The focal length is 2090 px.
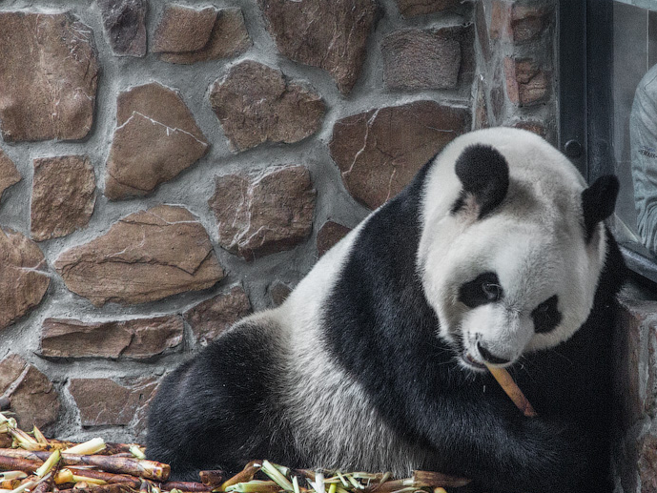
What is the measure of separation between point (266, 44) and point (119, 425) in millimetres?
1359

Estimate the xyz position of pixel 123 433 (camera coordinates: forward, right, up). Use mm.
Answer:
(6924, -678, -618)

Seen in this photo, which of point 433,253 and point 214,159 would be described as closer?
point 433,253

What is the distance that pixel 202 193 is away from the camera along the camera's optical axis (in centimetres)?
675

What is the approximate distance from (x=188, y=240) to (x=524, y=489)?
6.15 ft

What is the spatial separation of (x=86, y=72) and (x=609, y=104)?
1.62m

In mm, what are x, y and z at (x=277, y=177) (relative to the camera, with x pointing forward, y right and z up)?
(6769, -167, 222)

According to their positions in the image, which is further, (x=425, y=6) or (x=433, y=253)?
(x=425, y=6)

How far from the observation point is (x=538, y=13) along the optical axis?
248 inches

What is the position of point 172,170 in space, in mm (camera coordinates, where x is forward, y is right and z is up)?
(6674, -498, 243)

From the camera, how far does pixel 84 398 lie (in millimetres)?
6859

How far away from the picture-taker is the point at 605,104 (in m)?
6.23

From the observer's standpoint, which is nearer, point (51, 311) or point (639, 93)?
point (639, 93)

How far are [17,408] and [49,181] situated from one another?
0.77 m

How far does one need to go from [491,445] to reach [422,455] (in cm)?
58

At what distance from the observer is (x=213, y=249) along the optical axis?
6801mm

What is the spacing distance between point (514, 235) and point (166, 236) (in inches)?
87.2

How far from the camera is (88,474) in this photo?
6017mm

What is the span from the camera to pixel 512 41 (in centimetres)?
628

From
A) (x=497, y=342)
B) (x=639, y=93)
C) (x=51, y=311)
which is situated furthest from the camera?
(x=51, y=311)

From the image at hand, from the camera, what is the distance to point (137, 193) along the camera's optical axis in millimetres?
6672

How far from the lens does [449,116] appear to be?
6892 mm

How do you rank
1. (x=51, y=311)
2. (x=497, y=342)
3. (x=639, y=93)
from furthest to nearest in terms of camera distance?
1. (x=51, y=311)
2. (x=639, y=93)
3. (x=497, y=342)
